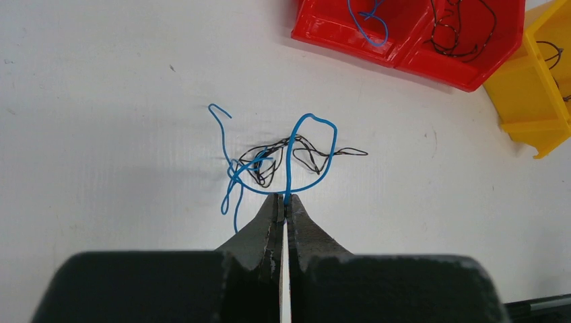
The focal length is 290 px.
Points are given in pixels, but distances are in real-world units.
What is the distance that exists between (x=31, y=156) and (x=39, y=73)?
0.07m

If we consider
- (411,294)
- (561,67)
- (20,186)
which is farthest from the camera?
(561,67)

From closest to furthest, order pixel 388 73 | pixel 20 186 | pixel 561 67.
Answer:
1. pixel 20 186
2. pixel 388 73
3. pixel 561 67

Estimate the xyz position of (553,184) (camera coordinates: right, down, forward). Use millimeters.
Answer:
(425, 28, 448)

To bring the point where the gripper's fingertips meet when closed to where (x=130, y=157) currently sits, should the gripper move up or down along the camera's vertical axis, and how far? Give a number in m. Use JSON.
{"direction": "up", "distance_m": 0.026}

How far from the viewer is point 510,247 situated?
0.42 m

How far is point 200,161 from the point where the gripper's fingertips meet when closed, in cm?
16.0

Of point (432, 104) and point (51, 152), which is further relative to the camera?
point (432, 104)

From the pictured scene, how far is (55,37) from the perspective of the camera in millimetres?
248

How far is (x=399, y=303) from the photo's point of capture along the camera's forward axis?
2.9 cm

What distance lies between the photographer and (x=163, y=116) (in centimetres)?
27.4

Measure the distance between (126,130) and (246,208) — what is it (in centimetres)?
13.4

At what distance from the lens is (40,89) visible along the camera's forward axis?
245 millimetres

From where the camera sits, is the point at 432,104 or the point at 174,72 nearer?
the point at 174,72

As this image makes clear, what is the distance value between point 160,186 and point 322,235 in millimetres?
227

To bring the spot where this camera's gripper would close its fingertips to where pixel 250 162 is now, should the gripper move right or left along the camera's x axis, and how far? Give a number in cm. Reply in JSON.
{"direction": "left", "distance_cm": 3.4}

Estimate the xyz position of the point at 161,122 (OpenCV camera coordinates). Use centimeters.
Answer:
(-11.7, -4.1, 27.4)

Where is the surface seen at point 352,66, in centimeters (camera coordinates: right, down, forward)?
(7.8, -11.6, 33.5)

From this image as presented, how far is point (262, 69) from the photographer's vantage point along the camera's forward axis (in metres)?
0.30

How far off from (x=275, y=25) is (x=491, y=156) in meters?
0.35

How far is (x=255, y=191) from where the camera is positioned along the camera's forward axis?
0.993 feet

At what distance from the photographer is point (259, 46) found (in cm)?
30.1

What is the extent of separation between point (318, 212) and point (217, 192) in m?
0.11

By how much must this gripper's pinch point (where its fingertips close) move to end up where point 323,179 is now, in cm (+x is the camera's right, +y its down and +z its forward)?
(4.4, -0.3, 17.7)

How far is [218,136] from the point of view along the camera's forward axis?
0.952 ft

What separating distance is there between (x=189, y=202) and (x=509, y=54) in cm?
37.8

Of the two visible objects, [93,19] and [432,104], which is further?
[432,104]
